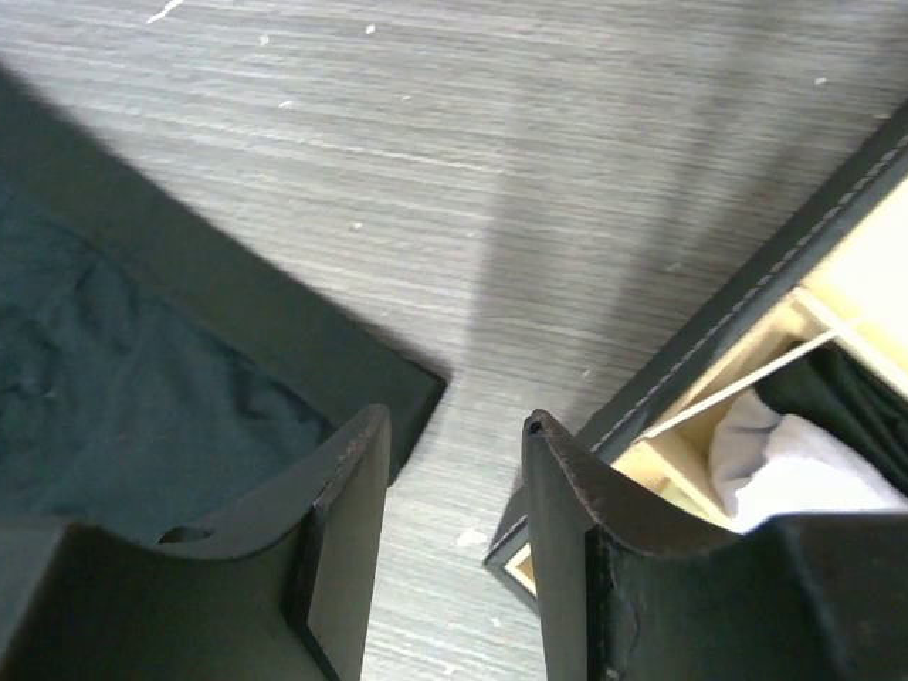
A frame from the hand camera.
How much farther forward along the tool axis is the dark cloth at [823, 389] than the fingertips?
Approx. 24 mm
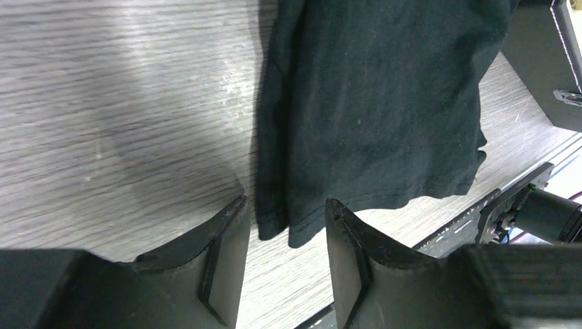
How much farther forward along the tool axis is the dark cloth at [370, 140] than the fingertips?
Approx. 44 mm
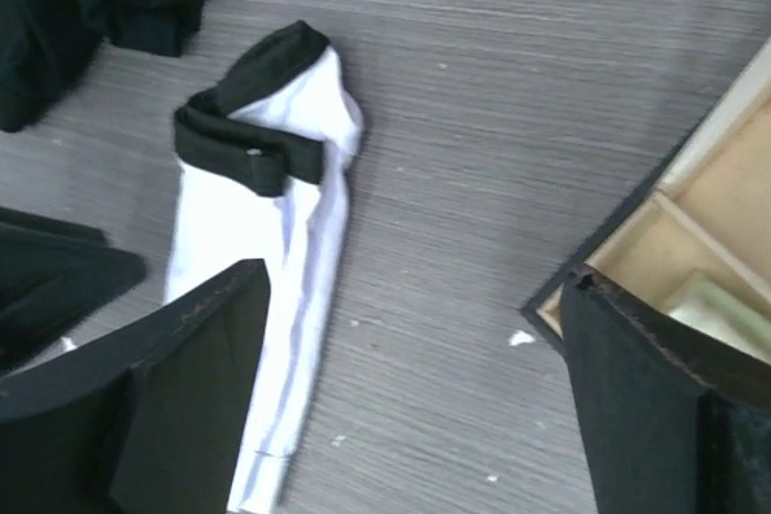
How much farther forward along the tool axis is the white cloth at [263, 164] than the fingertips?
Approx. 127 mm
